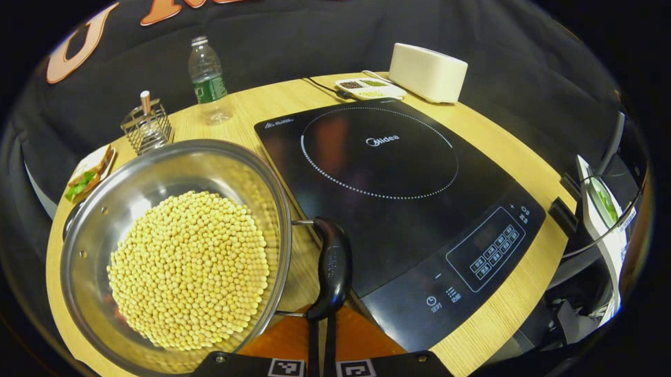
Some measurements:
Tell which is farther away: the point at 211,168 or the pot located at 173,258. That would be the point at 211,168.
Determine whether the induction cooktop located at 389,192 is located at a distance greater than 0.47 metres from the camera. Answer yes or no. No.
